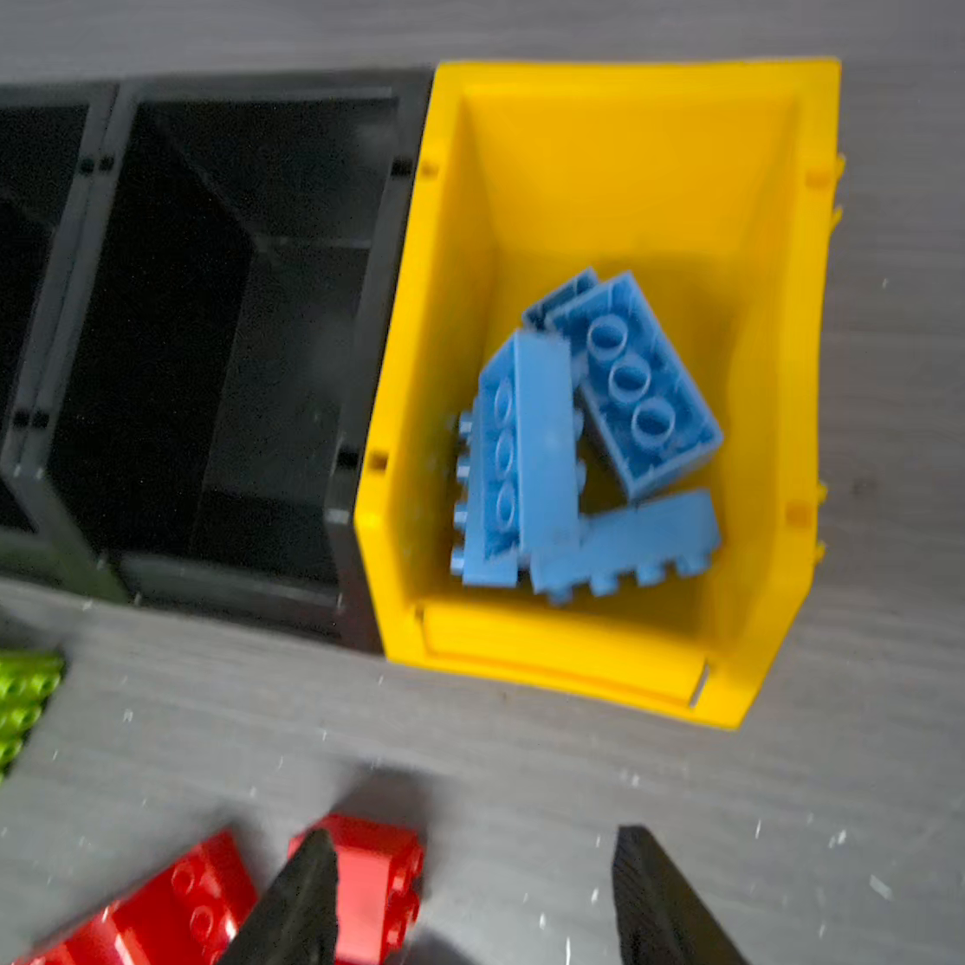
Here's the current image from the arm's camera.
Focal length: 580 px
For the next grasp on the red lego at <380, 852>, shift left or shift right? left
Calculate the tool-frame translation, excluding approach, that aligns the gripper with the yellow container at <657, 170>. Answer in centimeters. right 5.6 cm, up 10.0 cm
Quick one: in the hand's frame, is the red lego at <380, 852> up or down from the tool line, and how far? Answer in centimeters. down 9.9 cm
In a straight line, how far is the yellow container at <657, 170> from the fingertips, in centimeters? 20.3 cm
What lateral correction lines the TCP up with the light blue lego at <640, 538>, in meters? right 0.049 m
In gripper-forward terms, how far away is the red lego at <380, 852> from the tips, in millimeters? 71 mm
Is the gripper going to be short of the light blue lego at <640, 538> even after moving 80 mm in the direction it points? yep
